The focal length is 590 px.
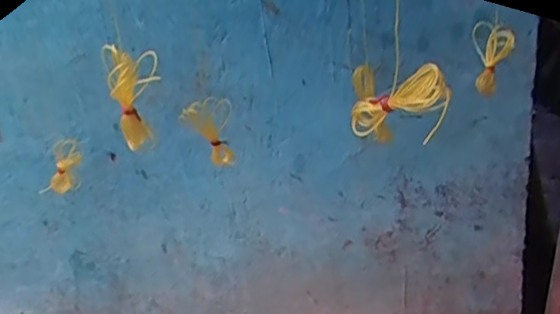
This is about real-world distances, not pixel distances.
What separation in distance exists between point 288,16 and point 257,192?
0.893ft

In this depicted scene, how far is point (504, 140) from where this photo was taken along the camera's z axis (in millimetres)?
805

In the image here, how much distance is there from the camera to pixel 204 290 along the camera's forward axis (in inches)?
39.08

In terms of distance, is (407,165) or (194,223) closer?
(407,165)

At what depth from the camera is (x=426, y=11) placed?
779 mm

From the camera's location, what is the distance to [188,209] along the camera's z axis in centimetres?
94.3

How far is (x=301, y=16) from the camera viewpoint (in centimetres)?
80.5

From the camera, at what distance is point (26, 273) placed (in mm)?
1035

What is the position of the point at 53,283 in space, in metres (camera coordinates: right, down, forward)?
(-0.397, 0.222, 1.031)

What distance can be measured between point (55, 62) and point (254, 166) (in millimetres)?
340

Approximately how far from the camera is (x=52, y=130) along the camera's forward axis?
36.42 inches

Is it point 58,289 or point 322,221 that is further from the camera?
point 58,289

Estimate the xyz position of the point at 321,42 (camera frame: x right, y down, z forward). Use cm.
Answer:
(5.6, -15.7, 80.7)

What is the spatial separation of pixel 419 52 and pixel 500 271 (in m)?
0.36

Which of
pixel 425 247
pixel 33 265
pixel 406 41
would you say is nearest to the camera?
pixel 406 41

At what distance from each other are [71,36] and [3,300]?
51.7 cm

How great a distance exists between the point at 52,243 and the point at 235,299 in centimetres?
32.8

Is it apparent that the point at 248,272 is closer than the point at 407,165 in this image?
No

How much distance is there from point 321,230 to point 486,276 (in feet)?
0.87

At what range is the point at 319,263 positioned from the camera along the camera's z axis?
3.051 feet

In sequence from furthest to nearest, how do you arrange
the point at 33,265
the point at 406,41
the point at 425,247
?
the point at 33,265 > the point at 425,247 > the point at 406,41

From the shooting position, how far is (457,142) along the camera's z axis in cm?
80.0

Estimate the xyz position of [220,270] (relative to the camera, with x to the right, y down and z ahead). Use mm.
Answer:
(-99, 189, 974)
